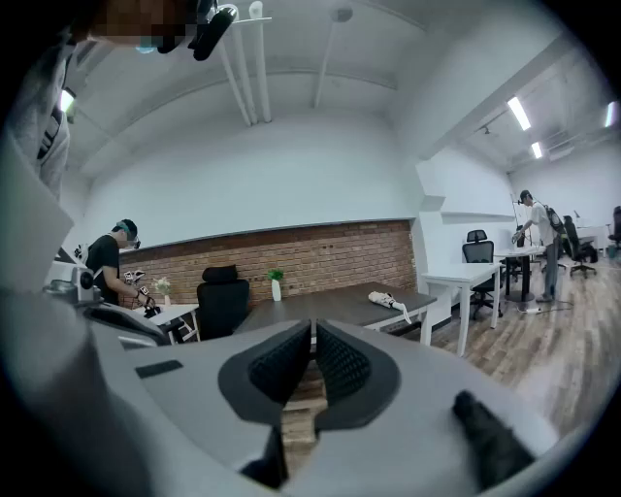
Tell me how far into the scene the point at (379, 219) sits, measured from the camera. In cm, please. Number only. 153.9
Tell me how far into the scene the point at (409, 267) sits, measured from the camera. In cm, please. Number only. 165.8
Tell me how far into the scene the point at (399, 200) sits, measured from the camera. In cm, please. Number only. 157.0
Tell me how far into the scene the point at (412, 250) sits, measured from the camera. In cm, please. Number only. 168.3
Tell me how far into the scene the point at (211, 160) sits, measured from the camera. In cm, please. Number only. 134.8
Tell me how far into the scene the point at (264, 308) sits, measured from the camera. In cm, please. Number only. 111.4
